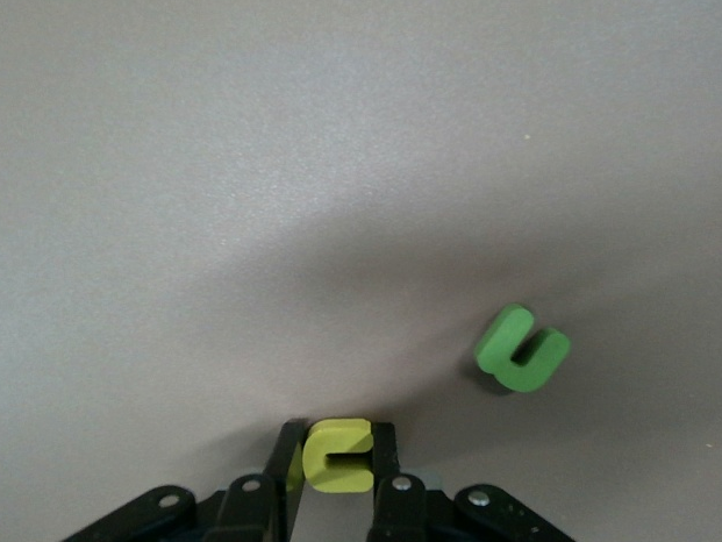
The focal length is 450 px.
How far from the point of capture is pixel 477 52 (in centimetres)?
14.0

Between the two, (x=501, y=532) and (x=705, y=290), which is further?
(x=705, y=290)

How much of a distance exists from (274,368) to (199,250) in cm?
4.7

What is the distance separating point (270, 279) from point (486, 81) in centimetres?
9.4

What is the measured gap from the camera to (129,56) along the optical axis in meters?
0.146

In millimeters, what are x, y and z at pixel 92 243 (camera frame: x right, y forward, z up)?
(-92, 154, 9)

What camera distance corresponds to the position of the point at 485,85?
0.141m

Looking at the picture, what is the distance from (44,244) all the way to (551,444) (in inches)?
7.40

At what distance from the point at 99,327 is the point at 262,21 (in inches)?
4.58

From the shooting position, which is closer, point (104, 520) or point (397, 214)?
point (104, 520)

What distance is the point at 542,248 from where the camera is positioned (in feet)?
0.479

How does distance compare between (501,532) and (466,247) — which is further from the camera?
(466,247)

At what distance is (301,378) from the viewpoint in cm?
15.5

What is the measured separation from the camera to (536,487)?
156 millimetres

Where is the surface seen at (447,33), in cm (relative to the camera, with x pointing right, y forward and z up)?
(2.7, 14.0, 7.4)

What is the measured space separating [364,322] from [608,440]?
9.4 cm

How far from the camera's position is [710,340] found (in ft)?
0.482

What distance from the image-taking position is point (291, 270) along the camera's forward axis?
15.1 centimetres

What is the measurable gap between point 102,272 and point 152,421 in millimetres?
55

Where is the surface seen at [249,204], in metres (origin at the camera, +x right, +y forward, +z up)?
(-0.037, 0.149, 0.022)

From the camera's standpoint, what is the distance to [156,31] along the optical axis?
0.144m
